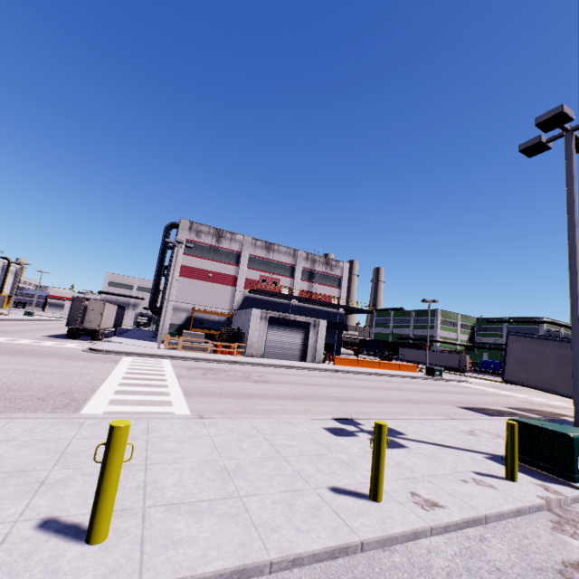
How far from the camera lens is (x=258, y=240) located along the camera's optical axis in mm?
39219

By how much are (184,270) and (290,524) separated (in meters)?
33.9

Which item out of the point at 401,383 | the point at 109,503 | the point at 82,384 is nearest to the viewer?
the point at 109,503

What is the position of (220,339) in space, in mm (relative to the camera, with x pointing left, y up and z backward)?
(7112, -5160, -29750)

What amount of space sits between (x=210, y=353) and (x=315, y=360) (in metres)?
11.4

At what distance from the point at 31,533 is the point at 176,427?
377cm

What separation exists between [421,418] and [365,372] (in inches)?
738

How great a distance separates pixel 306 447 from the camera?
21.7 feet

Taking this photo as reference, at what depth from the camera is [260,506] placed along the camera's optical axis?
412 cm

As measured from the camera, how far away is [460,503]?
493cm

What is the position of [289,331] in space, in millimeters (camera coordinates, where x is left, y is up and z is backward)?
(49, -4571, -31453)

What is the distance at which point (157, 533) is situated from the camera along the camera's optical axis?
334cm

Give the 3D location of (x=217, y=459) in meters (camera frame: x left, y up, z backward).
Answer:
(1.35, -3.19, -5.44)

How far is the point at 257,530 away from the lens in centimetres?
360

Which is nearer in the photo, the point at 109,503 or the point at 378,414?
the point at 109,503

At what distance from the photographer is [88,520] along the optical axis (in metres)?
3.40

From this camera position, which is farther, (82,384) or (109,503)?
(82,384)

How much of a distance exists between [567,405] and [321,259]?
3012 cm

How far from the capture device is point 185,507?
389cm

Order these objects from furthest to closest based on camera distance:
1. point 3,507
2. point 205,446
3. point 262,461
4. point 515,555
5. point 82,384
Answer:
point 82,384 → point 205,446 → point 262,461 → point 515,555 → point 3,507

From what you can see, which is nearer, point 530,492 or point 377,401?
point 530,492

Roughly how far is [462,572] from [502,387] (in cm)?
4019

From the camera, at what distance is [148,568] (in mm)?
2852
